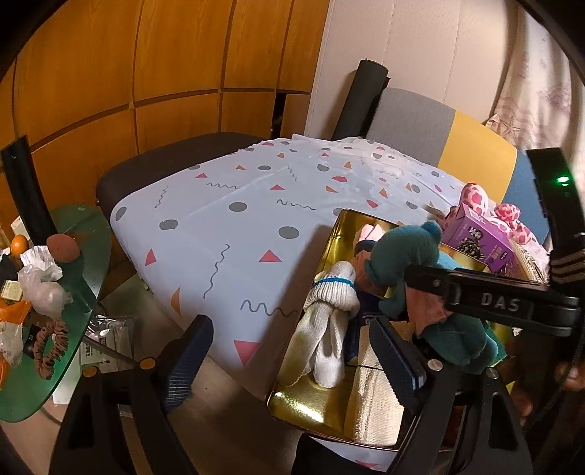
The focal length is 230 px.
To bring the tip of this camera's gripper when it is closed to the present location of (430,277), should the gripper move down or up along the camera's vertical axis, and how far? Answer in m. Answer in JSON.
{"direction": "up", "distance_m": 0.020}

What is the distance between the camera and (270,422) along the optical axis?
1.811 feet

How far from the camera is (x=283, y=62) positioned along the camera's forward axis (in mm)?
843

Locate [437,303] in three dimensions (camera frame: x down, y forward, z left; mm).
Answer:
(36, 142, -112)

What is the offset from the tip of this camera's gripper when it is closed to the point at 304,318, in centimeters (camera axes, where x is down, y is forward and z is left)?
(2.1, 6.5, -1.3)

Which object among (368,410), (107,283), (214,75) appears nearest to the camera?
(368,410)

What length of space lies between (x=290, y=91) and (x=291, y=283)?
4.043 ft

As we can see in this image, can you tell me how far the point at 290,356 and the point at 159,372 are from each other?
0.355 ft

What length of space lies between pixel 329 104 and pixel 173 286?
1.436 meters

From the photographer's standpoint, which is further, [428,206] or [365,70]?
[365,70]

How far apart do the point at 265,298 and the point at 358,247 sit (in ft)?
0.428

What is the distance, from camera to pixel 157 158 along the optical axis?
1.662 feet

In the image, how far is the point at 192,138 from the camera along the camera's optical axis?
653mm

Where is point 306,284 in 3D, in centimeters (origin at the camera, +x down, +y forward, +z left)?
(3.4, 26.4, -1.9)

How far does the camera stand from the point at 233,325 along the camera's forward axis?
8.42 inches

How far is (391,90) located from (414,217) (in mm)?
865

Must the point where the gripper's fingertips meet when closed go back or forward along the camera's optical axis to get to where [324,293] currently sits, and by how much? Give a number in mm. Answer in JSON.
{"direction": "forward", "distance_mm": 60}

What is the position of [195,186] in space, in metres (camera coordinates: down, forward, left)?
(-0.137, 0.403, 0.189)

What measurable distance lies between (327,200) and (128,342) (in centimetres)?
56.8

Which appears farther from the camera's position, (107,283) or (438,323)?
(107,283)

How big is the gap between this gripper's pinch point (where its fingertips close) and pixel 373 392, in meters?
0.091

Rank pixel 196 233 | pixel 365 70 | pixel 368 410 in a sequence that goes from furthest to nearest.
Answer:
pixel 365 70
pixel 196 233
pixel 368 410

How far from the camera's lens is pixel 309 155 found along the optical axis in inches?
23.12

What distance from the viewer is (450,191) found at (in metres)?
0.582

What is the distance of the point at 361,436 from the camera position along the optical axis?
111 millimetres

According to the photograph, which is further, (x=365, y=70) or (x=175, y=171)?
(x=365, y=70)

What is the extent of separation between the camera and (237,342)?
203 mm
